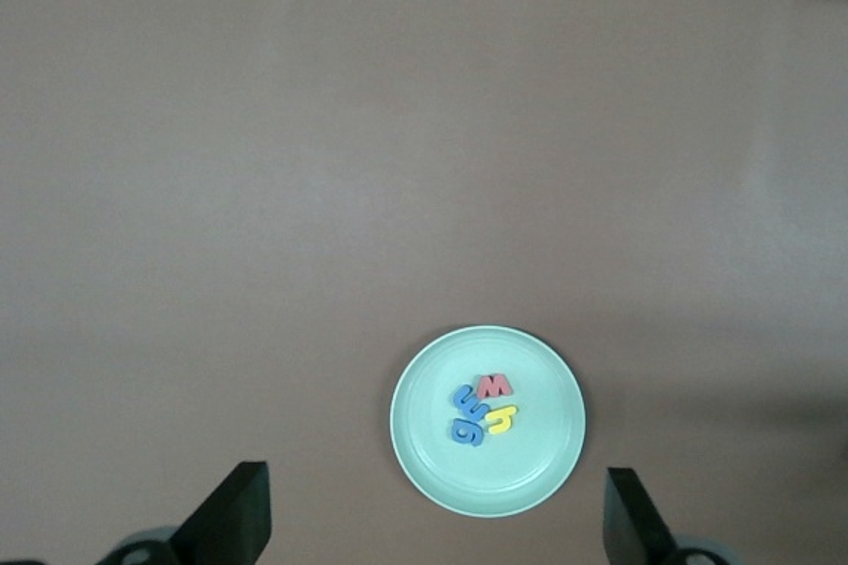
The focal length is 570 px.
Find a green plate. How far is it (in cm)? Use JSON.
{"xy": [503, 476], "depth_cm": 60.1}
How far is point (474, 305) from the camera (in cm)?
60.3
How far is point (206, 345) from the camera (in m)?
0.61
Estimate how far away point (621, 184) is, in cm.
59.6
